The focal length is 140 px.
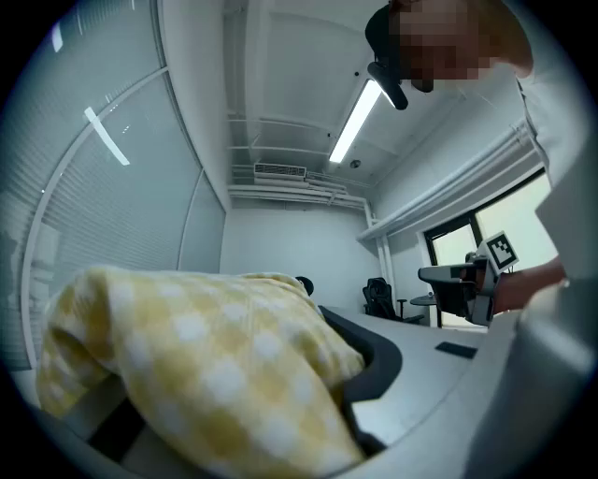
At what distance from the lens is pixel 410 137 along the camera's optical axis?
6.075 ft

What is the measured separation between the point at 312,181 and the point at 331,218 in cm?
94.7

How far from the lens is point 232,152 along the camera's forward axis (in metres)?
2.30

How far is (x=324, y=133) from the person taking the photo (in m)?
2.09

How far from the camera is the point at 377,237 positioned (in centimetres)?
287.5

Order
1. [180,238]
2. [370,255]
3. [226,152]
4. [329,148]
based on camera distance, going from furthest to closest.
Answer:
[370,255], [329,148], [226,152], [180,238]

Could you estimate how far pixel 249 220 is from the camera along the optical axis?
2732mm

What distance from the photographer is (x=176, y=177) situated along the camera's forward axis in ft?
3.06

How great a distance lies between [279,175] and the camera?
7.531 feet

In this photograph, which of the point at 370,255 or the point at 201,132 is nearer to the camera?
the point at 201,132

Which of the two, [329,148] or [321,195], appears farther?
[321,195]

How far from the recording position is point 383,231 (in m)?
2.54

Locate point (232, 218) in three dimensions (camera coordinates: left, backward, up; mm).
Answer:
(1364, -2658, 407)

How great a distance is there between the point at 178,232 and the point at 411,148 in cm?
358.0

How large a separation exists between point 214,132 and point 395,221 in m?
3.07

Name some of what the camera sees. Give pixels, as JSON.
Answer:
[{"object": "garment", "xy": [206, 366]}]

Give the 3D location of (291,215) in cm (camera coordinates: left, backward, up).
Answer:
(17.7, -296.8, 49.1)

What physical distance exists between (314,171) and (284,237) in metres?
1.59
